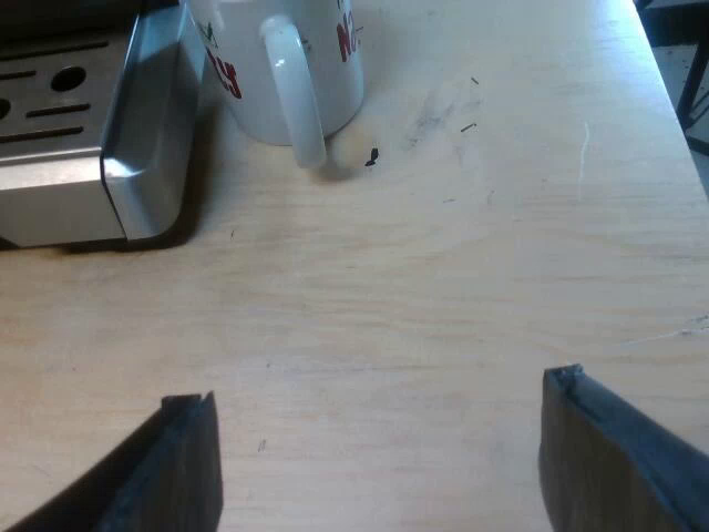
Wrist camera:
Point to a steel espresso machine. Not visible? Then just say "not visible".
(144, 166)
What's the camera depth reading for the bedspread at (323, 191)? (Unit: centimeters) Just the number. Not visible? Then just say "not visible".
not visible
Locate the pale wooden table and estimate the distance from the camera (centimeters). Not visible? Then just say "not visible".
(443, 288), 32.1 centimetres
